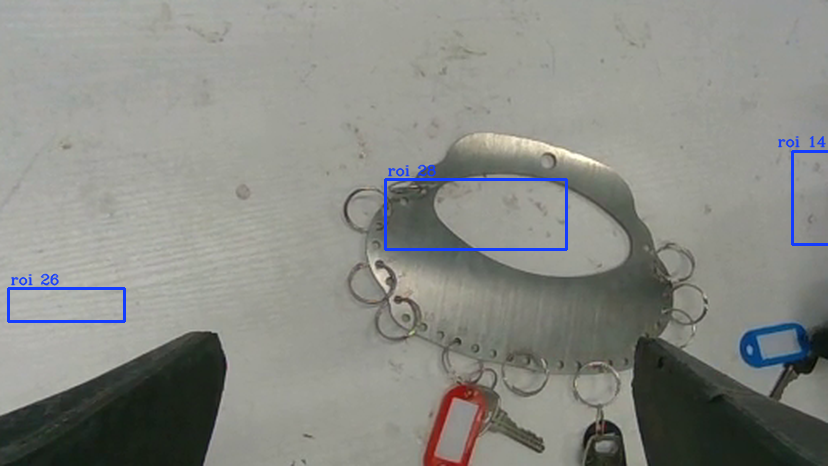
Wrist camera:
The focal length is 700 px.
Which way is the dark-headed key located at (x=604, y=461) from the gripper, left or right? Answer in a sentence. Relative to the gripper, the dark-headed key located at (x=604, y=461) is on the right.
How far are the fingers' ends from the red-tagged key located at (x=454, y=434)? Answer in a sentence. The red-tagged key located at (x=454, y=434) is located 20 cm from the end effector's fingertips.
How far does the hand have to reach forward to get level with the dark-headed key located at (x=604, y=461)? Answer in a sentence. To be level with the dark-headed key located at (x=604, y=461), the gripper must still advance 7 cm.
